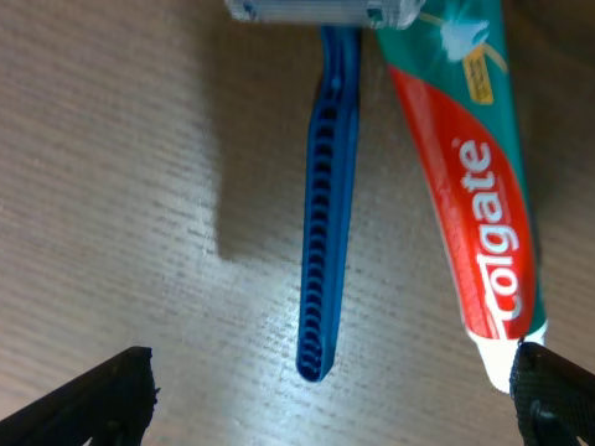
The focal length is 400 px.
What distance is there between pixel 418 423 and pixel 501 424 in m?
0.03

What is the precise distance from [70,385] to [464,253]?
0.09m

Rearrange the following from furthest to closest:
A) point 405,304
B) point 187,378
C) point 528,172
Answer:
point 187,378
point 405,304
point 528,172

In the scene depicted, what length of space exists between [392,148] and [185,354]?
0.333 ft

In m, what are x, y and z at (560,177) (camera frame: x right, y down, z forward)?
(0.073, -0.013, 0.106)

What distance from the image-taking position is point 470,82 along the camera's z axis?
8.3 cm

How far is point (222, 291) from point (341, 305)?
0.128ft

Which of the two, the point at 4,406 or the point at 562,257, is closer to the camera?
the point at 562,257

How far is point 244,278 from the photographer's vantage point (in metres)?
0.13

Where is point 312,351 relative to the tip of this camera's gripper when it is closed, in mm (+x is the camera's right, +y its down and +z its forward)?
(0, 6, 31)

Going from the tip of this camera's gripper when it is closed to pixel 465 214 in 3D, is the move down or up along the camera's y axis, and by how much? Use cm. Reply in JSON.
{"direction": "up", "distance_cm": 3.6}

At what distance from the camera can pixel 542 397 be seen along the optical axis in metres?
0.08

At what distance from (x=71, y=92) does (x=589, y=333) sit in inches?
6.82

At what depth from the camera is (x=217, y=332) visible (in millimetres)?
141

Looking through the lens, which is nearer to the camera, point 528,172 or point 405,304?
point 528,172

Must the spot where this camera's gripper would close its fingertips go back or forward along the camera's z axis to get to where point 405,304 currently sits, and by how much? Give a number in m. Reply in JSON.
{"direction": "forward", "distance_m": 0.033}

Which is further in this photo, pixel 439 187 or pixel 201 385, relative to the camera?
pixel 201 385

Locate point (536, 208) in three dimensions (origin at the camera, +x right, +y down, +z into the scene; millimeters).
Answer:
(69, -4, 111)

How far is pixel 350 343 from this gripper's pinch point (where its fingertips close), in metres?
0.04

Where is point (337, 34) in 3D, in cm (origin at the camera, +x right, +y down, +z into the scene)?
(1.0, -4.4, 9.3)

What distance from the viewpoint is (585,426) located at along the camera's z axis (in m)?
0.07

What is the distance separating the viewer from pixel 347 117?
100 mm

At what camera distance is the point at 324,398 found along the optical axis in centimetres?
14.7

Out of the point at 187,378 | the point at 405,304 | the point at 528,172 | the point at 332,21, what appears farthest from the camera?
the point at 187,378

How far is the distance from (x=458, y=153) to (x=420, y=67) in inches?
0.80

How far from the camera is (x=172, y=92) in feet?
0.36

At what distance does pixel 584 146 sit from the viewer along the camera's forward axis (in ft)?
0.34
